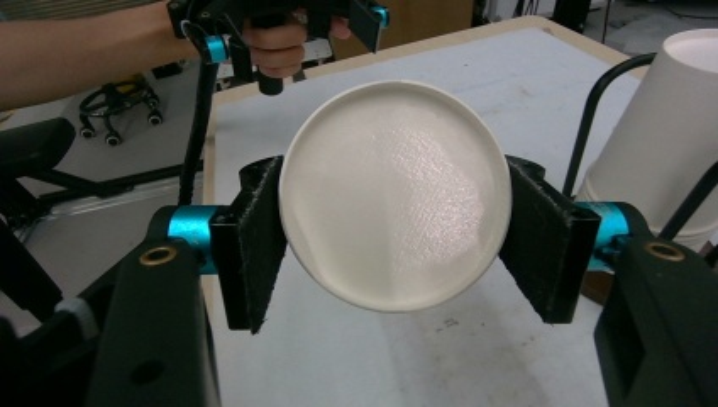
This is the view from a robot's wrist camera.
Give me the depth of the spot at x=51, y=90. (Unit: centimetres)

34.0 centimetres.

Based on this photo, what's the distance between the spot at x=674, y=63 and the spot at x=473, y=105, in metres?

0.272 metres.

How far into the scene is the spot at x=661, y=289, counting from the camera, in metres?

0.060 metres.

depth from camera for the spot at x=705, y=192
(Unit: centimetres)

17.0 centimetres.

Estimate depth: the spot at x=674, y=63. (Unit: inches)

6.8 inches.

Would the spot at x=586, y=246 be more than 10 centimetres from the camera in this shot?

Nope.

